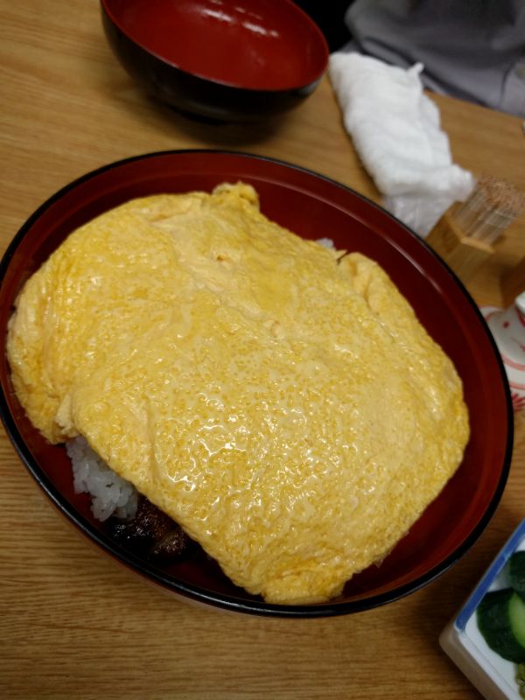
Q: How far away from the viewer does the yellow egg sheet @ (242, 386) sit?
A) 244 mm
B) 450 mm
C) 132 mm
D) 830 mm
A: A)
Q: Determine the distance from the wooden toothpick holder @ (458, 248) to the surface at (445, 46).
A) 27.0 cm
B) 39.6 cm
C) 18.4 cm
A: A)
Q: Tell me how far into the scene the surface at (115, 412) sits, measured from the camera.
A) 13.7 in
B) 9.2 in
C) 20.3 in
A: B)
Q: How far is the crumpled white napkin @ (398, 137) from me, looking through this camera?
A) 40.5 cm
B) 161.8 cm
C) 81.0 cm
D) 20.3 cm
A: A)
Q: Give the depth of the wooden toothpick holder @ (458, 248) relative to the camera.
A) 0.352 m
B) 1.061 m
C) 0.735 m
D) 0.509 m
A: A)
